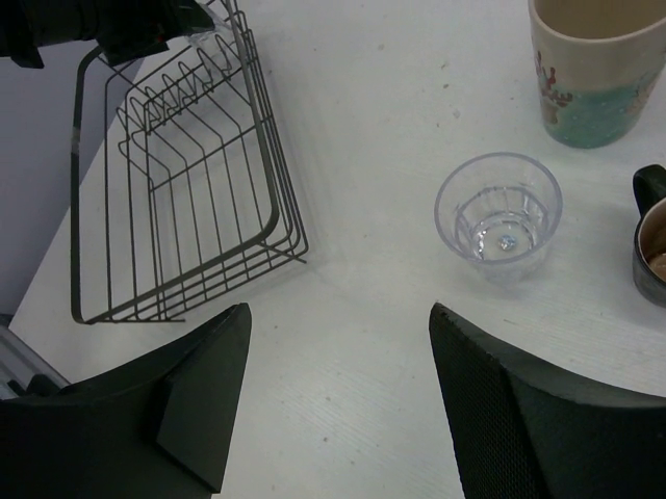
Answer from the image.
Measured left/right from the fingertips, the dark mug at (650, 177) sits twenty-one centimetres right.
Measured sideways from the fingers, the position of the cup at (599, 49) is fifteen centimetres right.
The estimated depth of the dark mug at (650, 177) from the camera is twenty-seven centimetres.
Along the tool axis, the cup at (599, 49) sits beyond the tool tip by seventeen centimetres.
